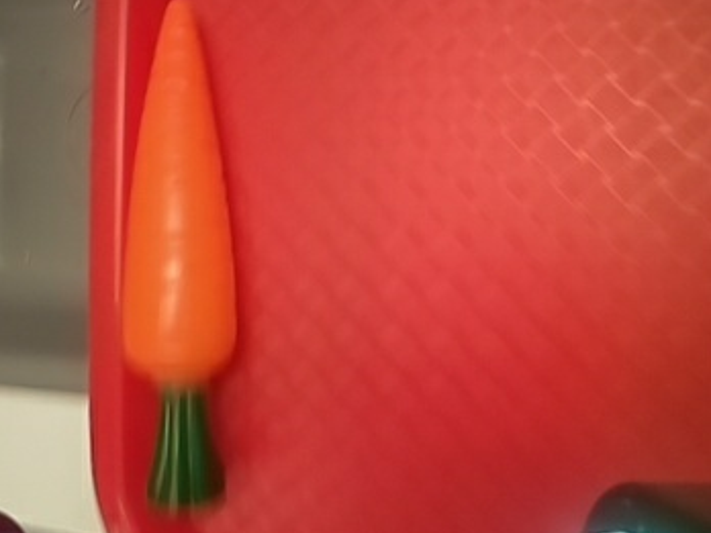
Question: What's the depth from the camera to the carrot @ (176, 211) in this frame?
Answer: 17.6 cm

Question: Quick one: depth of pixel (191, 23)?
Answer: 18.8 cm

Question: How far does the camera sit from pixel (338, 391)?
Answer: 18.7 cm

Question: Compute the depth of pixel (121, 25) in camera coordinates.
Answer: 18.0 cm

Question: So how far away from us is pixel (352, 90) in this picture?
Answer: 18.5 cm

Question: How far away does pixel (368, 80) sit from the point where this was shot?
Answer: 18.4 cm

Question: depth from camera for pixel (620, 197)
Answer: 17.5 cm

